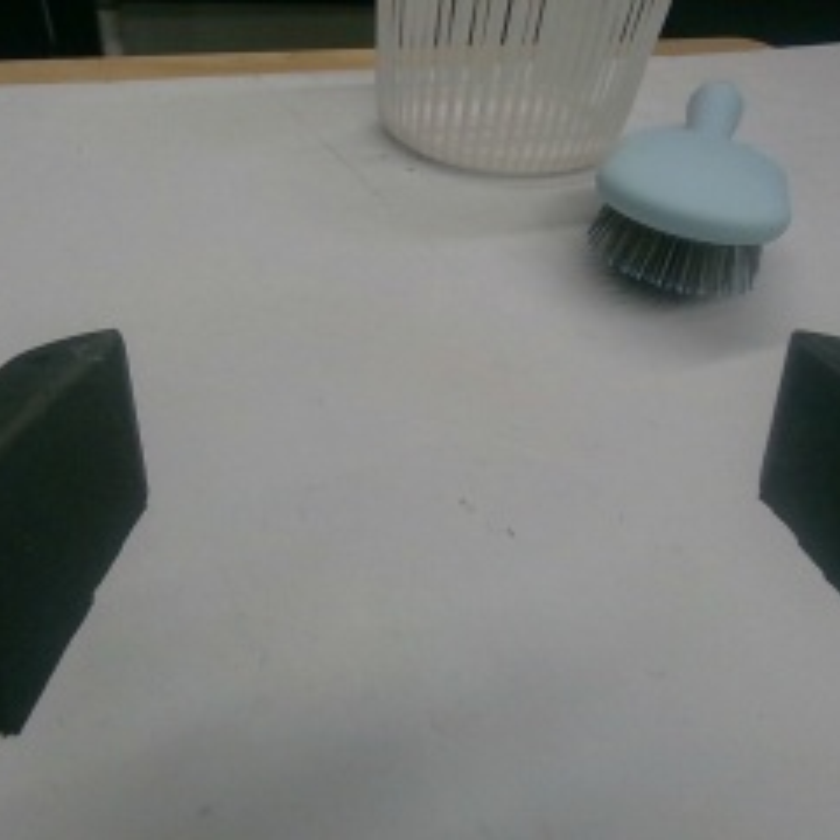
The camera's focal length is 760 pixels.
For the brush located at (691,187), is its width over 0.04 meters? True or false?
true
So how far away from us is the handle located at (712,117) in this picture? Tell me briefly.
That's 0.324 meters.
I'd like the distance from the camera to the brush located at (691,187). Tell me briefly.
The brush located at (691,187) sits about 0.269 meters away.
